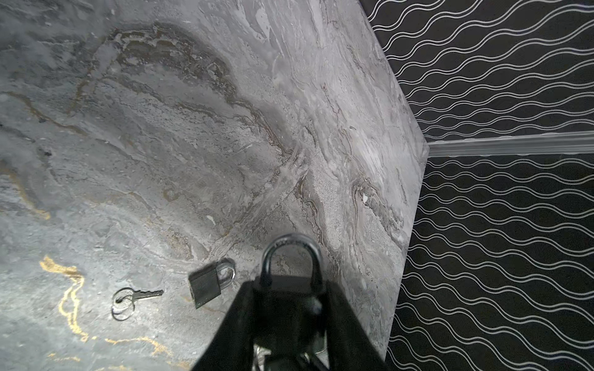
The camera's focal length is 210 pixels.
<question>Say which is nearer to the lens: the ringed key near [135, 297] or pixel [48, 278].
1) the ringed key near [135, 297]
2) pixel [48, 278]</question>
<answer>2</answer>
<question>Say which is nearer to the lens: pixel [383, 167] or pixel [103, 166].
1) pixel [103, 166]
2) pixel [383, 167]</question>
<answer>1</answer>
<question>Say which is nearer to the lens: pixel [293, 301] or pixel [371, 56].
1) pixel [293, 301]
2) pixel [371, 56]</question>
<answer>1</answer>
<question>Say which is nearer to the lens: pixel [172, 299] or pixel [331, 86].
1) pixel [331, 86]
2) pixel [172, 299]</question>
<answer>2</answer>
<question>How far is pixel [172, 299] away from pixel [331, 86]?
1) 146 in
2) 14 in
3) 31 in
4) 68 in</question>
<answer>2</answer>
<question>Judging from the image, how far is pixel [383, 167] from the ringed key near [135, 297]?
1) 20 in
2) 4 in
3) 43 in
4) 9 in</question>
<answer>1</answer>
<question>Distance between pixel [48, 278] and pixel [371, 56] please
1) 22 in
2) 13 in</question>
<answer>1</answer>
